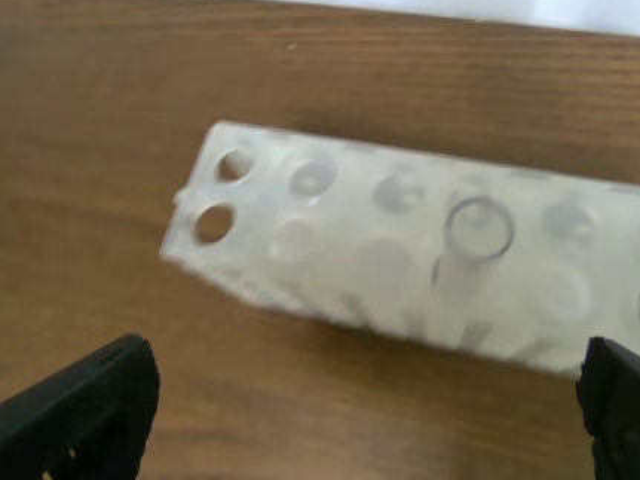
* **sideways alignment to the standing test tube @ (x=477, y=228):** 3.1 centimeters to the right
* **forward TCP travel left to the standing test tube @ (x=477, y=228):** 6.7 centimeters
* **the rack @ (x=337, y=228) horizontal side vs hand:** left
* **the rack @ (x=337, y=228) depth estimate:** 16.5 centimeters
